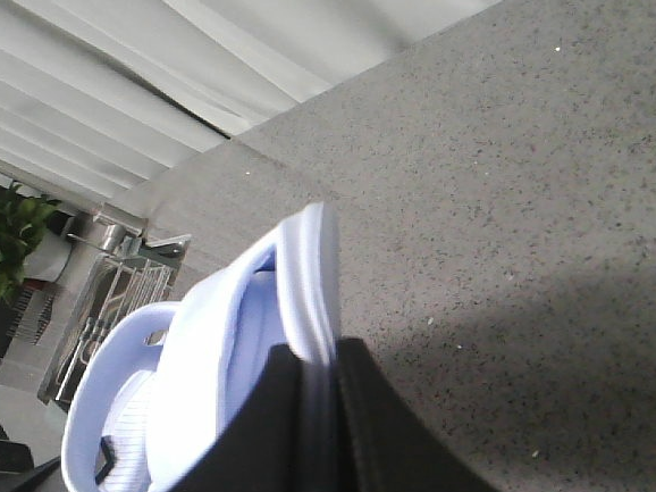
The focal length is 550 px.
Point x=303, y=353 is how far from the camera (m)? Approx. 0.105 m
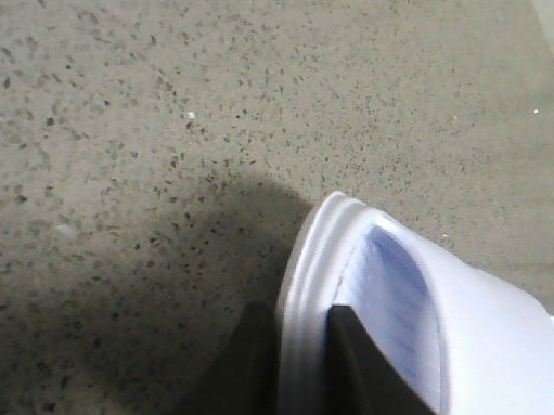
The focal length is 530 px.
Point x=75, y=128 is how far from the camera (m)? Approx. 0.148 m
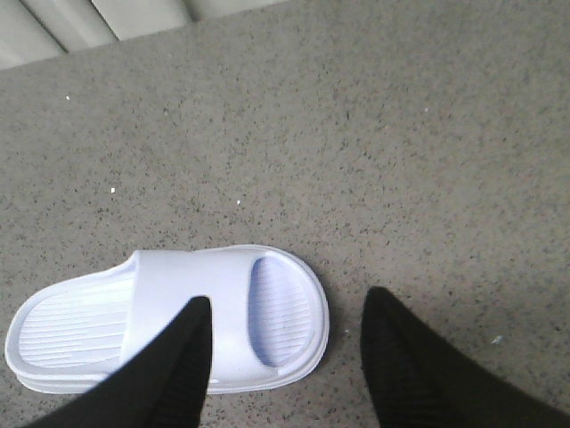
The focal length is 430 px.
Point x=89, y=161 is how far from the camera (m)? Approx. 0.441 m
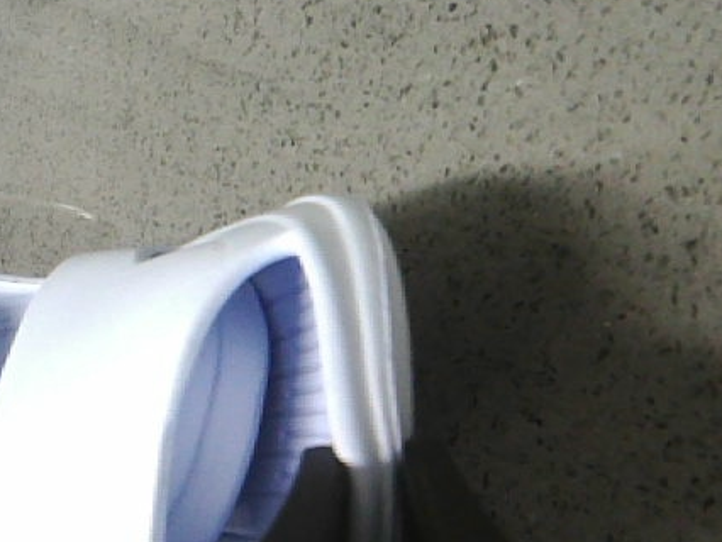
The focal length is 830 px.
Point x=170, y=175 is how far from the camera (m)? Approx. 0.324 m
